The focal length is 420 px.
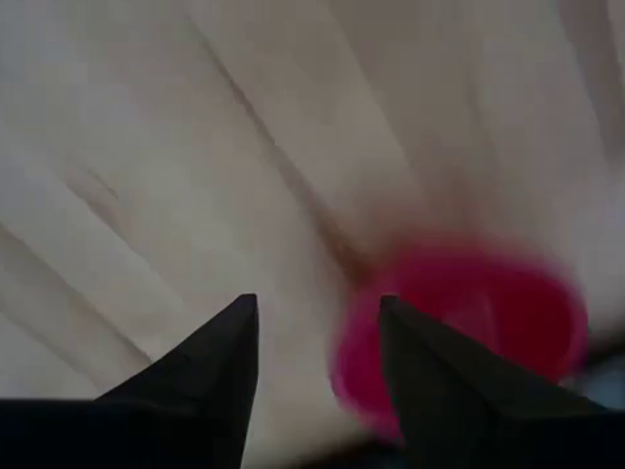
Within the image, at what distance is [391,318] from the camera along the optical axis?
0.09 meters

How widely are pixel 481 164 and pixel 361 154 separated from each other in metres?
0.06

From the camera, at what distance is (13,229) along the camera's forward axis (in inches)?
7.72

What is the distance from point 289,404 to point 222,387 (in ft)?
0.81

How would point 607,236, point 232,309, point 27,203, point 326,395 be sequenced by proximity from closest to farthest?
1. point 232,309
2. point 27,203
3. point 607,236
4. point 326,395

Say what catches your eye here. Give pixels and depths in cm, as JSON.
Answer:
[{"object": "pink bowl", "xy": [483, 319], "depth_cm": 21.4}]

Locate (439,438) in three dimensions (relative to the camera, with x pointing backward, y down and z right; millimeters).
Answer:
(-75, 35, 22)

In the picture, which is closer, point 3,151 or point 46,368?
point 3,151

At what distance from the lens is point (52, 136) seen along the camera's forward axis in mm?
174

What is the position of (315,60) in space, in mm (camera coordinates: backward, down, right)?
(-171, -70, 1)

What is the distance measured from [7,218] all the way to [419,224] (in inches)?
8.03

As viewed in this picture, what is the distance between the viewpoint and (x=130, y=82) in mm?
167

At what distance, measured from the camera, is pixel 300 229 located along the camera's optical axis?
213mm

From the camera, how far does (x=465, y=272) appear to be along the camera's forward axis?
198 mm

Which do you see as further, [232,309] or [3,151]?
[3,151]

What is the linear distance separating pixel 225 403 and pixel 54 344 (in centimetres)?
22.8

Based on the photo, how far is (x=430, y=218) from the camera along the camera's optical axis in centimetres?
21.7

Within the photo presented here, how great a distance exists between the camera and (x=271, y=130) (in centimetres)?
18.4
